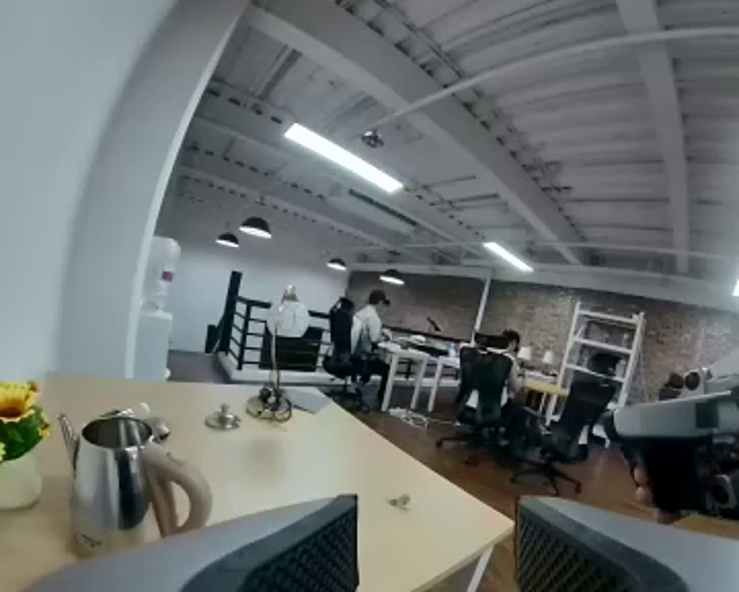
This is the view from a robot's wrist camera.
[request] Let me know the depth of the spot at pixel (598, 194). (in meters)
[reply] The z-distance from the camera to the spot at pixel (598, 194) is 2.8 m.
[request] Let me know the depth of the spot at pixel (688, 329). (in meters)
[reply] The z-distance from the camera to the spot at pixel (688, 329) is 3.0 m.
[request] Let me know the depth of the spot at pixel (647, 109). (in meters)
[reply] The z-distance from the camera to the spot at pixel (647, 109) is 1.5 m.
[request] Let me know the depth of the spot at pixel (575, 249). (in meters)
[reply] The z-distance from the camera to the spot at pixel (575, 249) is 4.0 m.
[request] Let me know the depth of the spot at pixel (553, 451). (in meters)
[reply] The z-distance from the camera to the spot at pixel (553, 451) is 1.9 m.
[request] Let me know the depth of the spot at pixel (588, 410). (in meters)
[reply] The z-distance from the camera to the spot at pixel (588, 410) is 1.8 m.
[request] Based on this photo, what's the distance between the spot at pixel (598, 194) and the spot at pixel (337, 531) (meters)?
[reply] Measured point to point, the spot at pixel (598, 194) and the spot at pixel (337, 531) are 3.9 m apart.
